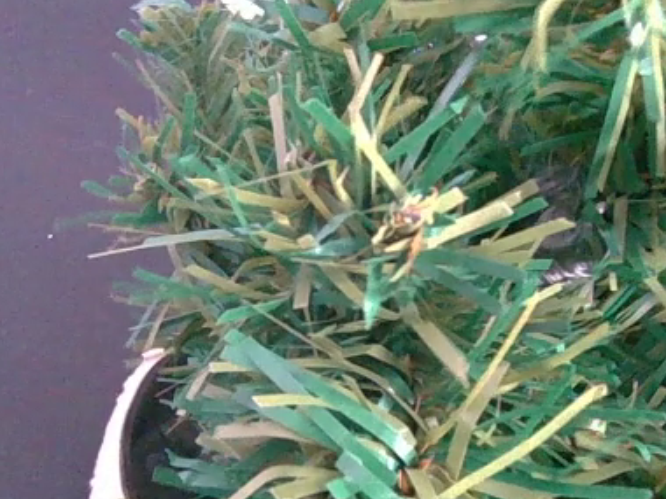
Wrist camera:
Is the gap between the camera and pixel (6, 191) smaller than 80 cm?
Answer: yes
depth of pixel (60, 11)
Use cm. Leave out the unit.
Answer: 45.7
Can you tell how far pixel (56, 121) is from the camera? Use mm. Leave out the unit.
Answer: 398
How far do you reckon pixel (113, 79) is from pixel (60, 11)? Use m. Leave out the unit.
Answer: 0.068
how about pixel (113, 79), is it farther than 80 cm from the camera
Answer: no
